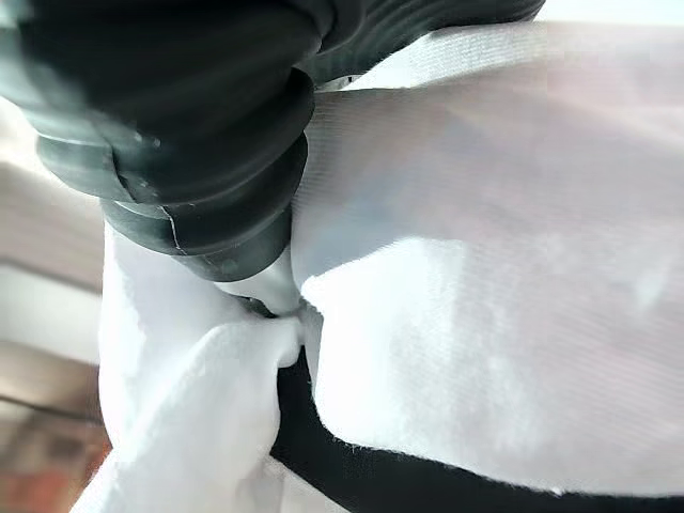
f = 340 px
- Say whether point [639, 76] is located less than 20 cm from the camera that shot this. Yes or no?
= yes
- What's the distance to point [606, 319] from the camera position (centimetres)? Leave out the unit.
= 7.7
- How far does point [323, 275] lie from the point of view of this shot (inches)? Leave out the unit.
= 3.0
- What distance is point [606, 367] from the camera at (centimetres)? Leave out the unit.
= 7.7
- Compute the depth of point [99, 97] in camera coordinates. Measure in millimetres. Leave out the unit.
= 45
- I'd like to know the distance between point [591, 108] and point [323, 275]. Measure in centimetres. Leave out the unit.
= 7.1
